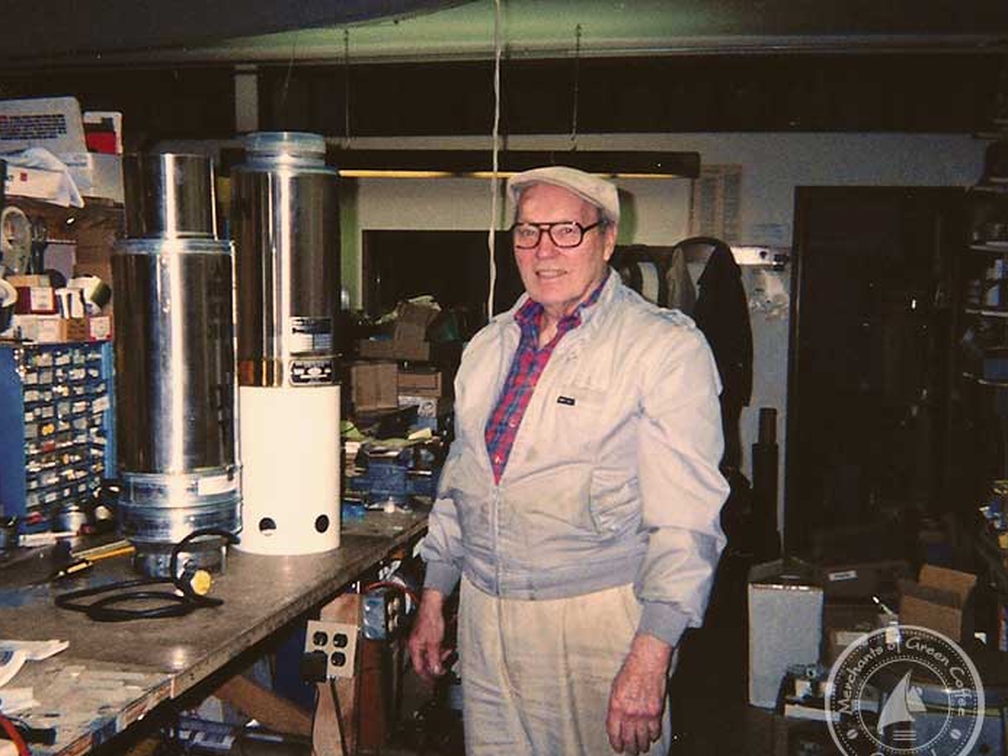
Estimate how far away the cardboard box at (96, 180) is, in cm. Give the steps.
Edge pixels: (60, 159), (123, 159)
Physical size ≈ 18.0 cm
Size in the image = 123 - 60 = 63 px
Focal length ≈ 1030 px
Distance = focal length · physical size / size in the image = 1030 · 18.0 / 63 = 294.3 cm
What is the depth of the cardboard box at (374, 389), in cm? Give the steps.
Edge pixels: (374, 362), (374, 411)
Physical size ≈ 21.4 cm
Size in the image = 411 - 362 = 49 px
Distance = focal length · physical size / size in the image = 1030 · 21.4 / 49 = 449.8 cm
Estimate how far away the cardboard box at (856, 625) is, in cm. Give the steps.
Edge pixels: (821, 662), (890, 611)
Physical size ≈ 36.2 cm
Size in the image = √((890 - 821)² + (662 - 611)²) = 86 px
Distance = focal length · physical size / size in the image = 1030 · 36.2 / 86 = 433.6 cm
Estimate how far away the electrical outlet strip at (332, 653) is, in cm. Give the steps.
Edge pixels: (327, 621), (327, 679)
Physical size ≈ 14.1 cm
Size in the image = 679 - 621 = 58 px
Distance = focal length · physical size / size in the image = 1030 · 14.1 / 58 = 250.4 cm
